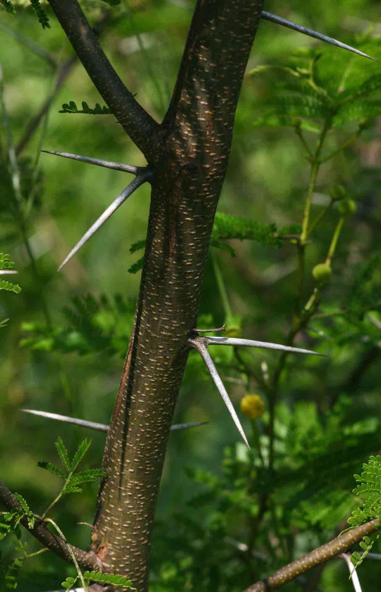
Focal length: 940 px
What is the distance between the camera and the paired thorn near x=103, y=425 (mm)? Around 407 mm.
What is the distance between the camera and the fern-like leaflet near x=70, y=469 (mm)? Around 362 mm.
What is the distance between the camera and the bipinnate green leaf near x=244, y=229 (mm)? Around 438 mm.
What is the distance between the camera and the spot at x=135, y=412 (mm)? Around 369 mm.
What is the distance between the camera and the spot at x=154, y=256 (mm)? Around 351 mm.
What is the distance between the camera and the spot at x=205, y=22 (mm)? Around 323 mm.
